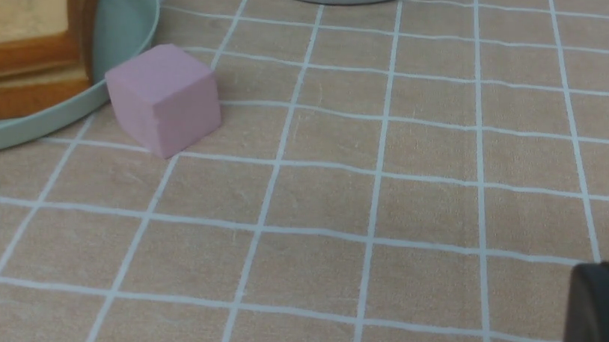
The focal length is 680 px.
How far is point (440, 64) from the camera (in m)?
0.38
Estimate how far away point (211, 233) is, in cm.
28.7
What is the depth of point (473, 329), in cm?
25.9
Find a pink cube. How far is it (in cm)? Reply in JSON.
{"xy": [164, 97], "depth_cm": 29.7}
